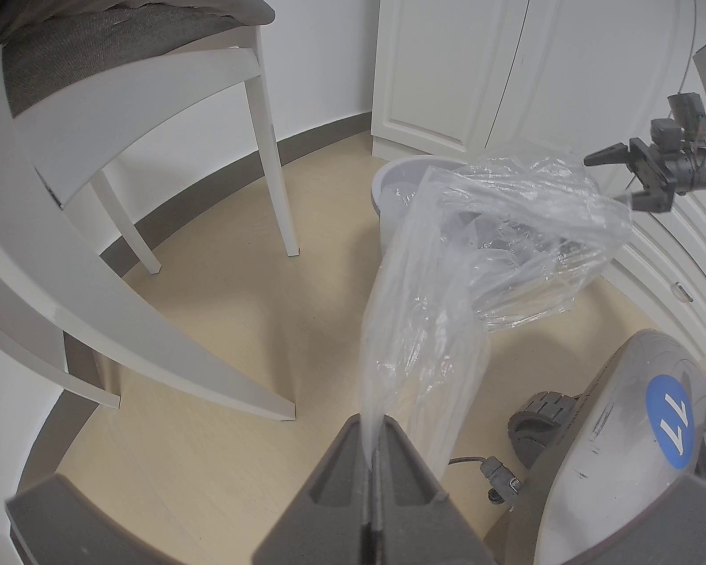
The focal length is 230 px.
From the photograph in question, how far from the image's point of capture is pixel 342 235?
0.546 metres

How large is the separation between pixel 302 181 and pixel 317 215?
0.201m

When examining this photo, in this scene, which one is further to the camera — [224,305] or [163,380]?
[224,305]

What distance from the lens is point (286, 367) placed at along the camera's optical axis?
356 mm

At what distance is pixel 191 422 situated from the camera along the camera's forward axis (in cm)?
29.2

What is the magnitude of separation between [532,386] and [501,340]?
11.0 cm

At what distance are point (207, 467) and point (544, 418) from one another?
0.487m

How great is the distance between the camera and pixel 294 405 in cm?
31.4

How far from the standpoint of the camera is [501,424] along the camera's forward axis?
28.8 centimetres

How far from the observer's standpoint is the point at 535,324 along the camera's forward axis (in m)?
0.400

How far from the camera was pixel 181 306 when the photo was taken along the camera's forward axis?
422 mm

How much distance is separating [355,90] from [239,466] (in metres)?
1.243

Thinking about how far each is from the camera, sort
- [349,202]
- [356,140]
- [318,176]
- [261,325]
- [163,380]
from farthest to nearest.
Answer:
[356,140] > [318,176] > [349,202] > [261,325] > [163,380]

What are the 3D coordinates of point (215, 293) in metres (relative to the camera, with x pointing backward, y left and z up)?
(-0.442, 0.289, -0.020)

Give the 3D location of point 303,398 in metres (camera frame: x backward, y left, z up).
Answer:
(-0.326, 0.080, -0.179)

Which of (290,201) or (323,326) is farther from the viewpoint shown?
(290,201)

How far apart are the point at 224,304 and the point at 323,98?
81.3cm

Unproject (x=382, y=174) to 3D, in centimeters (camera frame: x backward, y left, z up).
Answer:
(-24.9, -3.2, 12.4)

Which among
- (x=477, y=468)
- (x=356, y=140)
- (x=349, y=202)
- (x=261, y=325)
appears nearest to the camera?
(x=477, y=468)

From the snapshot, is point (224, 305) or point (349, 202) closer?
point (224, 305)

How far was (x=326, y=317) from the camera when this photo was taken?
41.2cm

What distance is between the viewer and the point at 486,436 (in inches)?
10.96

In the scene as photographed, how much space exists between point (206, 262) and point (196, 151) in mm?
322
